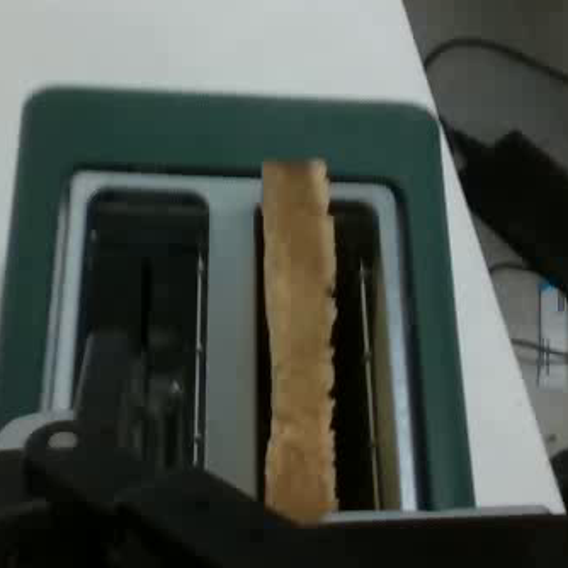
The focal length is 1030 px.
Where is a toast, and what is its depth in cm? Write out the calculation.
Location: (295, 330)
Edge pixels: (270, 341), (333, 340)
Apparent size = √((333 − 270)² + (341 − 340)²) = 63 px
Actual size ≈ 1.4 cm
Distance from the camera = focal length × actual size ÷ apparent size = 1030 × 1.4 ÷ 63 = 22.9 cm
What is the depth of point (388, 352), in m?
0.279
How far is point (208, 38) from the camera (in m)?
0.533
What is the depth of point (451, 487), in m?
0.261
